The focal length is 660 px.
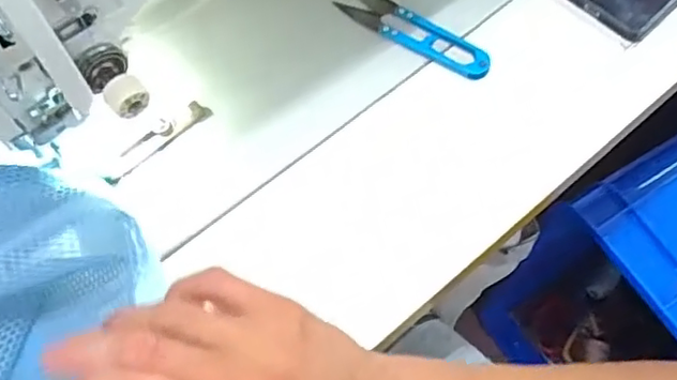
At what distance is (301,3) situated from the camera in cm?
47.8

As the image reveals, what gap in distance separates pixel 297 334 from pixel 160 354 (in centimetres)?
5.7

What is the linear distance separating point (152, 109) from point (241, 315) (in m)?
0.20

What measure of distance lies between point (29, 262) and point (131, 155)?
100 millimetres

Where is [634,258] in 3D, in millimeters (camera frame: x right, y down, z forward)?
(299, 69, 670)

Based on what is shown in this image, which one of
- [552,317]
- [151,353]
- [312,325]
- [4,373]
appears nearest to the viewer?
[151,353]

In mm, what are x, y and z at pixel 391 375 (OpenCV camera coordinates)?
(24, 83, 294)

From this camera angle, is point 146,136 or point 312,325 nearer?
point 312,325

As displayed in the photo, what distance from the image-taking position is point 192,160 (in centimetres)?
43.0

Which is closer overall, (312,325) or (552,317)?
(312,325)

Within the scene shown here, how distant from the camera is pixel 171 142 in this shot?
429mm

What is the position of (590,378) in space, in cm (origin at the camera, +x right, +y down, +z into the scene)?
(11.5, 8.6, 30.4)

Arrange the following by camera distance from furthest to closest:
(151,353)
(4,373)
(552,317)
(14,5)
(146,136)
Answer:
(552,317)
(146,136)
(4,373)
(151,353)
(14,5)

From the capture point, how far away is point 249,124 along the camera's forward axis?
17.46 inches

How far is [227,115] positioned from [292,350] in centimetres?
21.3

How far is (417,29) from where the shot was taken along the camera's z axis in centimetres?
46.9

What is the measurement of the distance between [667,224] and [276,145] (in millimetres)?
465

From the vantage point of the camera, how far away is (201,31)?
455 mm

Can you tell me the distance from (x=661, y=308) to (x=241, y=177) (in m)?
0.46

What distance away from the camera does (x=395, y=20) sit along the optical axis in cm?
47.3

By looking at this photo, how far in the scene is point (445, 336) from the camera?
0.53m

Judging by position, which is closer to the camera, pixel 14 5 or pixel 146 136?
pixel 14 5

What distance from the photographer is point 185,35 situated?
17.76 inches
